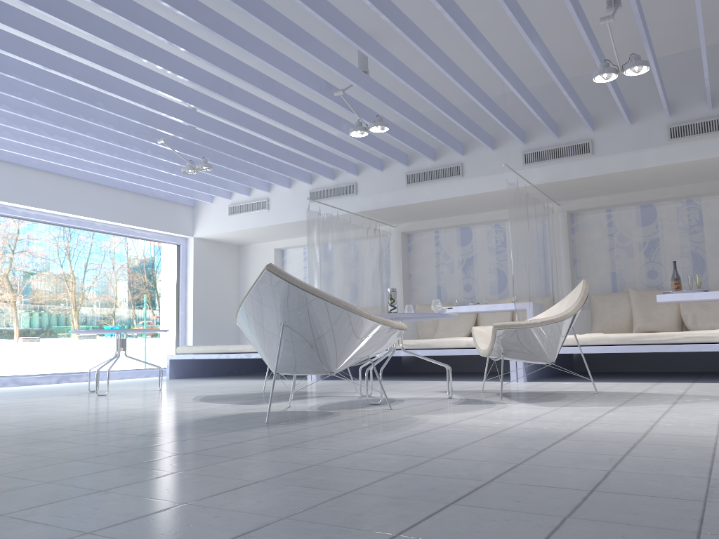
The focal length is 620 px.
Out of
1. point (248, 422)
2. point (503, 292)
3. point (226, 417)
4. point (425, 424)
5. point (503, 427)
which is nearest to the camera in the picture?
point (503, 427)

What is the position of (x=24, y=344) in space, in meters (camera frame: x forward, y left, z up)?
(8.64, 4.65, -1.04)

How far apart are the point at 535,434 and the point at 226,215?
7.11 metres

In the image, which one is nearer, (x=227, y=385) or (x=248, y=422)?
(x=248, y=422)

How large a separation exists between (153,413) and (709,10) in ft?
17.6

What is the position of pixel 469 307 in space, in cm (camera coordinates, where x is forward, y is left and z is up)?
(660, -116, -40)

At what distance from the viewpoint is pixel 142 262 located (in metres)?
10.5

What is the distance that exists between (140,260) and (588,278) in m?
7.11

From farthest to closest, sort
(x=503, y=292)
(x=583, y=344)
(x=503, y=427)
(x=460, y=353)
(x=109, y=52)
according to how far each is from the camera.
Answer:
(x=503, y=292) > (x=460, y=353) > (x=583, y=344) > (x=109, y=52) > (x=503, y=427)

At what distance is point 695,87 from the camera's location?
5.88 m

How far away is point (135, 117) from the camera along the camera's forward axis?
18.8 feet

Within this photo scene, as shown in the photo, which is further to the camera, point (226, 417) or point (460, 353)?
point (460, 353)

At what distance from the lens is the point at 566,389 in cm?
455

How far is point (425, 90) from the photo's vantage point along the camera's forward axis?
5.37 m

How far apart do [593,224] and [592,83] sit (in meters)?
1.76

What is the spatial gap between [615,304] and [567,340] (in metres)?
1.91

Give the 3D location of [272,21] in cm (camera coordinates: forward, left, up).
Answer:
(413, 58, 165)

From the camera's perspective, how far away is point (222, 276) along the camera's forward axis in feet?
31.4

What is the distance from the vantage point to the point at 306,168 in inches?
292

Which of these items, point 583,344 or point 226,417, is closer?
point 226,417

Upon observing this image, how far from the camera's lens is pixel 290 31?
431 centimetres

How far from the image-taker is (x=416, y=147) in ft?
22.3

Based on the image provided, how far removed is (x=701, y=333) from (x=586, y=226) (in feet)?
9.27
